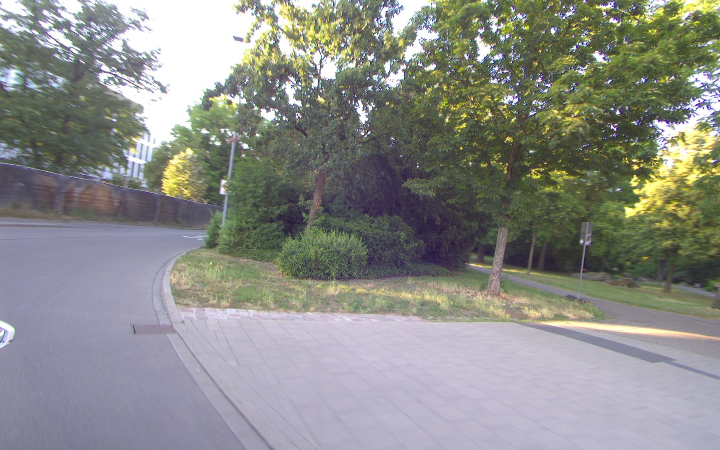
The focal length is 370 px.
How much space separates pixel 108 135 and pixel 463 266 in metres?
22.7

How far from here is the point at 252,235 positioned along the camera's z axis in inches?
540

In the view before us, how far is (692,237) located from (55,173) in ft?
139

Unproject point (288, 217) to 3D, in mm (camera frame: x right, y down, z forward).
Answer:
(-2900, -682, 14756)

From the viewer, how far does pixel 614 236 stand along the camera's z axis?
35.9 meters

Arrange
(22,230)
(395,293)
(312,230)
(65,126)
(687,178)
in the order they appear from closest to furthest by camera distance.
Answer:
(395,293), (312,230), (22,230), (65,126), (687,178)

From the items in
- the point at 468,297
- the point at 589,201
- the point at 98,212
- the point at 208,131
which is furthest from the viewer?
the point at 208,131

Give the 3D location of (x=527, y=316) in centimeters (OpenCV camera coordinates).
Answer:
(431, 205, 963)

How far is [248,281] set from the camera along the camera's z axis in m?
9.23

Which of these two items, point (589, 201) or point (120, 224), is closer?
point (120, 224)

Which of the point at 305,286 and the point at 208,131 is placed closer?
the point at 305,286

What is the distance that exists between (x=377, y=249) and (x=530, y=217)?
5114 mm

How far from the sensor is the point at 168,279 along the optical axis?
7.86 metres

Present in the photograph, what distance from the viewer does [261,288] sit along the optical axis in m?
8.38

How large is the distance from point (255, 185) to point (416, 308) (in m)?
8.63

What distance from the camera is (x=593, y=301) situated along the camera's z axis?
15128 millimetres

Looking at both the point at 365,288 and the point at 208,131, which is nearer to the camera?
the point at 365,288

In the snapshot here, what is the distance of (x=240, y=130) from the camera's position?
1100cm

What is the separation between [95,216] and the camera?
22.6 metres

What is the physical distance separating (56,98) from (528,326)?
81.0ft

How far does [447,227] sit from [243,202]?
31.3 ft

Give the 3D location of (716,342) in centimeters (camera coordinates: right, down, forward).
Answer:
(869, 254, 907)

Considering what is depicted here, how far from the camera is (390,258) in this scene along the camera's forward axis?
13350 mm
